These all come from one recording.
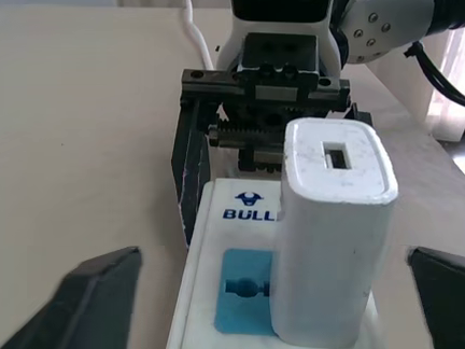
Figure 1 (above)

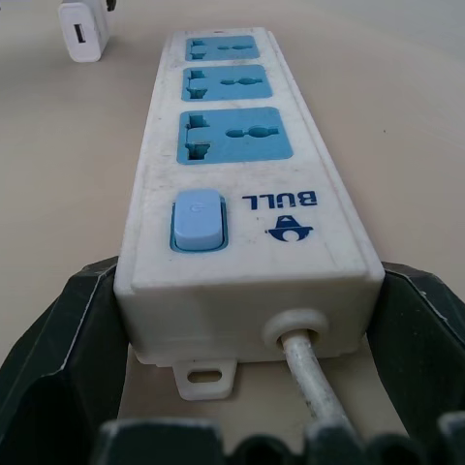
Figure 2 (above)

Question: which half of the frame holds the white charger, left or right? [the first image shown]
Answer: right

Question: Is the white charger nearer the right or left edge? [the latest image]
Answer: left

